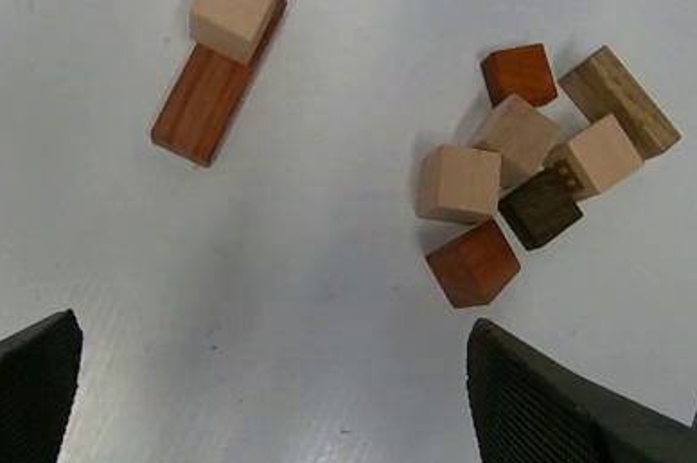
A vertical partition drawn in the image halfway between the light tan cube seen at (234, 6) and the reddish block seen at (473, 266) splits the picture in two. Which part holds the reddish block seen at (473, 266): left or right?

right

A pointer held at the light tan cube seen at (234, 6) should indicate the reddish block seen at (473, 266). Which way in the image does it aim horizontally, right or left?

right

